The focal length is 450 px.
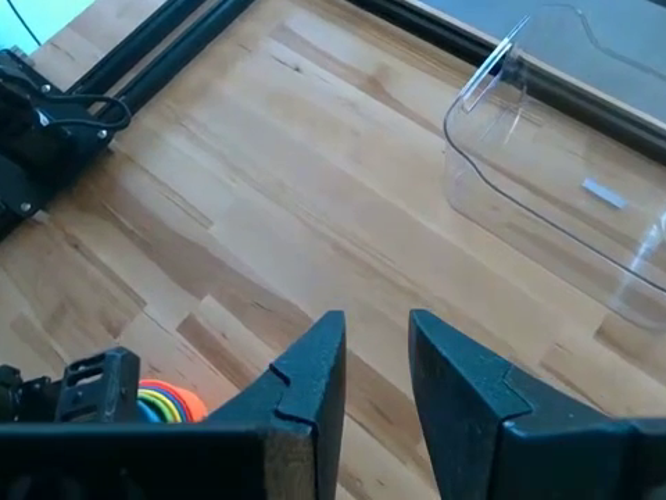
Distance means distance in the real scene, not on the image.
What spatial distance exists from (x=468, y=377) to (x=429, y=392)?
2.0 cm

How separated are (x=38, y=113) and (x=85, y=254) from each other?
0.14 m

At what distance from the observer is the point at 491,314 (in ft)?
1.28

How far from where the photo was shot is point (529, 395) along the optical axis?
0.07 metres

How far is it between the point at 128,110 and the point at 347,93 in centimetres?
23.9

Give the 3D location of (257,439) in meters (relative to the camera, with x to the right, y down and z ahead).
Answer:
(-0.006, 0.015, 0.034)

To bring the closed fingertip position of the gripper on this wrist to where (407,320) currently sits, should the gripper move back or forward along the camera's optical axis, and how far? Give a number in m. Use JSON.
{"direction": "forward", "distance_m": 0.288}

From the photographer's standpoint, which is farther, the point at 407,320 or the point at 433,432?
the point at 407,320

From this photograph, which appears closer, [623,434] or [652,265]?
[623,434]

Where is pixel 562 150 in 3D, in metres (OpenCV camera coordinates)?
(0.225, -0.097, 0.435)

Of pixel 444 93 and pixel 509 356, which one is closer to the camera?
pixel 509 356

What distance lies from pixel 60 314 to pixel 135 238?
10.1 centimetres

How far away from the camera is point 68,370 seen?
0.807 ft

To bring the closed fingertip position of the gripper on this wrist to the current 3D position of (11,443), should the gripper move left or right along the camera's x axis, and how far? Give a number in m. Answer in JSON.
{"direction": "left", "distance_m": 0.037}

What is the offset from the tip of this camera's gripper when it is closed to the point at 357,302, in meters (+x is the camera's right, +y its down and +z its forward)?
(0.010, 0.028, 0.299)

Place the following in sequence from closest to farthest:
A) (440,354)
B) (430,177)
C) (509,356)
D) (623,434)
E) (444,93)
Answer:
1. (623,434)
2. (440,354)
3. (509,356)
4. (430,177)
5. (444,93)

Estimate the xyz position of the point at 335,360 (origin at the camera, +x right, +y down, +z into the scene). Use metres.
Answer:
(0.000, 0.019, 0.077)

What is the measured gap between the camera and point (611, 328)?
0.37m

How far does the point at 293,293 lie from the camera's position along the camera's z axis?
0.42 m

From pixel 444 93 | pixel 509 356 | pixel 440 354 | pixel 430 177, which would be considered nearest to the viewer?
pixel 440 354

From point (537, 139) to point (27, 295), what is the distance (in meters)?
0.53

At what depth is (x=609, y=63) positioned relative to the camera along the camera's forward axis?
1.469 feet

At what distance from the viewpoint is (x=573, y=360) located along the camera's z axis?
0.37 meters

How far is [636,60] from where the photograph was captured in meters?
0.45

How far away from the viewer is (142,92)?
20.13 inches

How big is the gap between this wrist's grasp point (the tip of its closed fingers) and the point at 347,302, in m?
0.30

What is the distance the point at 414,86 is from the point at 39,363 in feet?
1.53
